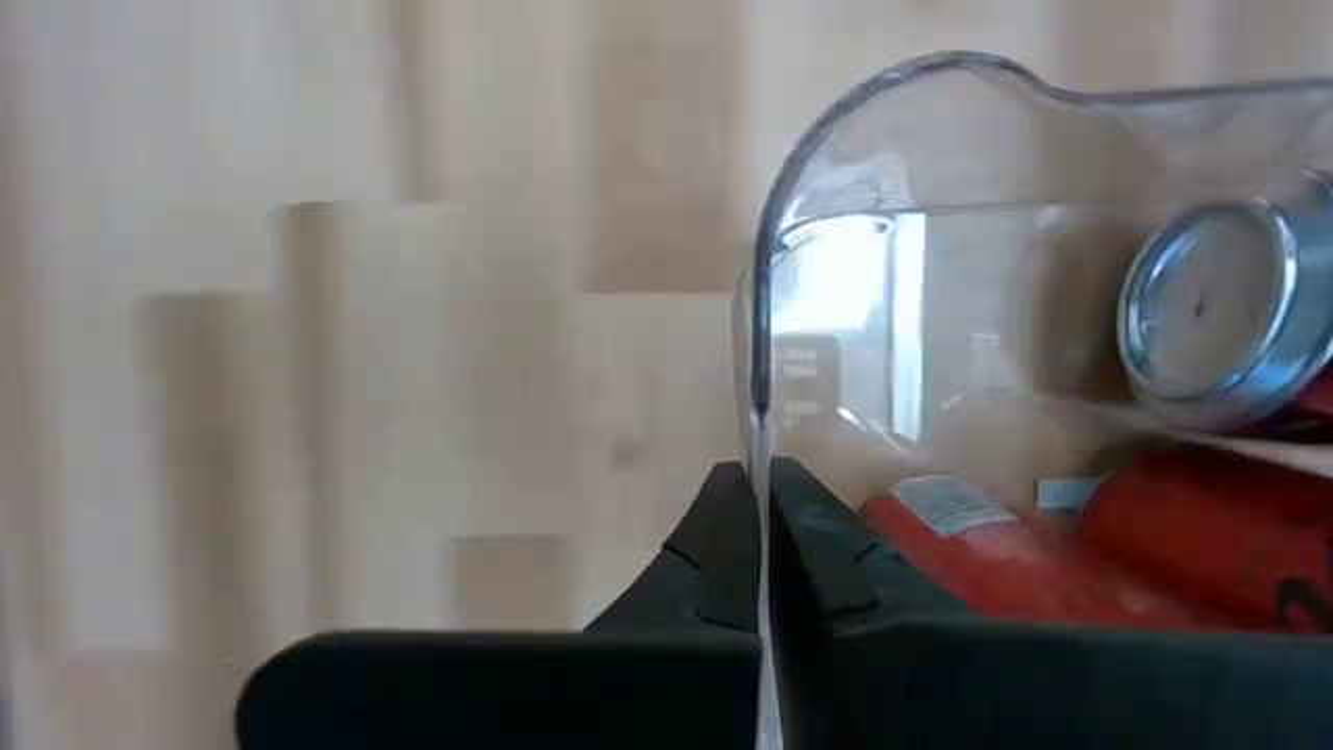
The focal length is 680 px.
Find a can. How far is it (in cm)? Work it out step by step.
Position in the image: (1223, 313)
Edges: (1224, 203), (1224, 432)
Size in the image = 432 - 203 = 229 px
True size: about 5.8 cm
Distance = focal length * true size / size in the image = 680 * 5.8 / 229 = 17.2 cm
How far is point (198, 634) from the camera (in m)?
0.207
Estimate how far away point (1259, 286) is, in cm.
15.7
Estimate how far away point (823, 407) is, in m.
0.201
